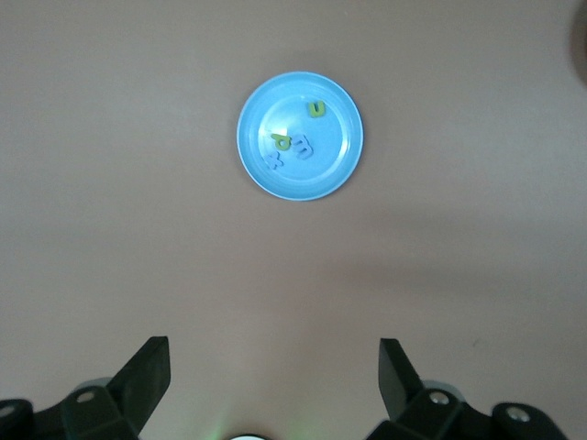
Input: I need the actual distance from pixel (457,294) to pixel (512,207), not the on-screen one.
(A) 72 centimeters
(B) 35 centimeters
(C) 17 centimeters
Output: (C)
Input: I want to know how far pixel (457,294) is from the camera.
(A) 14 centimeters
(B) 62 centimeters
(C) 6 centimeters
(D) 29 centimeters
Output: (B)
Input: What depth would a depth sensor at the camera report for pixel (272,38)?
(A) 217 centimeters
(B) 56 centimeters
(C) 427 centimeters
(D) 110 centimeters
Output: (B)
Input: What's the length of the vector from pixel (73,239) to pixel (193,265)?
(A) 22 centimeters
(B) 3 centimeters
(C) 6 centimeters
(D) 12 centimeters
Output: (A)
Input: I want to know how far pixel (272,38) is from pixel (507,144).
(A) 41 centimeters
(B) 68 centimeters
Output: (A)
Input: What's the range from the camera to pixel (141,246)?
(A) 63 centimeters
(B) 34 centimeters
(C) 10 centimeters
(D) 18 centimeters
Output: (A)
